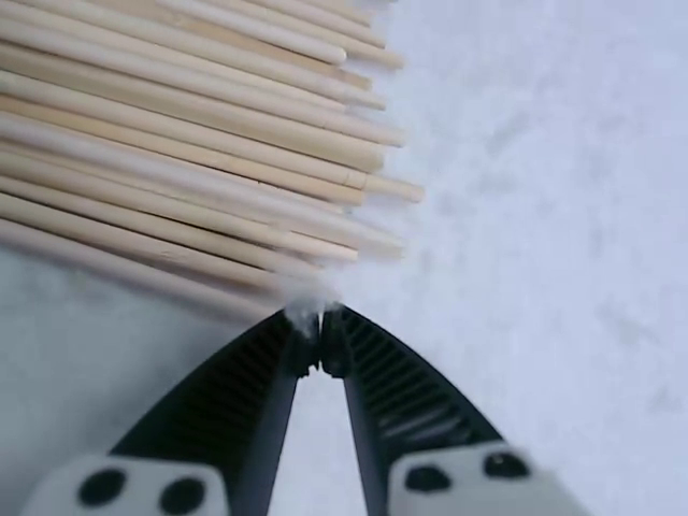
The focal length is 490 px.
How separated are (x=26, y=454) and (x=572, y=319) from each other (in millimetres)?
168

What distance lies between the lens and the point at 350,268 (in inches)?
5.98

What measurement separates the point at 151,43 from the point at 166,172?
0.128 feet

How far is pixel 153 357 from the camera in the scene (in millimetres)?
138

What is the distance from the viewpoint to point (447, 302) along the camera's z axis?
15.8 cm

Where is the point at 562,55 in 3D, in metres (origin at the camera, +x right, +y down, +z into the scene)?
(0.084, -0.073, 0.184)

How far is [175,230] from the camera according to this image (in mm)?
140

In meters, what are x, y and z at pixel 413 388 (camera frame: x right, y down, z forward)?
(0.015, 0.028, 0.100)

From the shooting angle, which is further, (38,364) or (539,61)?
(539,61)

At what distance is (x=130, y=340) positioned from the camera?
0.138 metres

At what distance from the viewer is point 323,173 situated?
15.1 centimetres

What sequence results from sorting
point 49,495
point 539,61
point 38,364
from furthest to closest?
point 539,61
point 38,364
point 49,495

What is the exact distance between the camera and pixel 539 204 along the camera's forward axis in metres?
0.171

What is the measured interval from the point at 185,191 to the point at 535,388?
4.97 inches

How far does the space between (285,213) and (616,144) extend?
128 mm

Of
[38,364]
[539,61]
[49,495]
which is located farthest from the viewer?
[539,61]

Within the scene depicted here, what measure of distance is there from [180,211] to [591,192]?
0.141 meters

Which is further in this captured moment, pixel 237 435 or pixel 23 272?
pixel 23 272

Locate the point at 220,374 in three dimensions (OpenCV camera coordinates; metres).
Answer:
(-0.025, 0.027, 0.104)

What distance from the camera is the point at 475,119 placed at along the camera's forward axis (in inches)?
6.73

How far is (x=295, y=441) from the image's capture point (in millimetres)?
140

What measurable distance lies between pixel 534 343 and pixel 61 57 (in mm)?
170
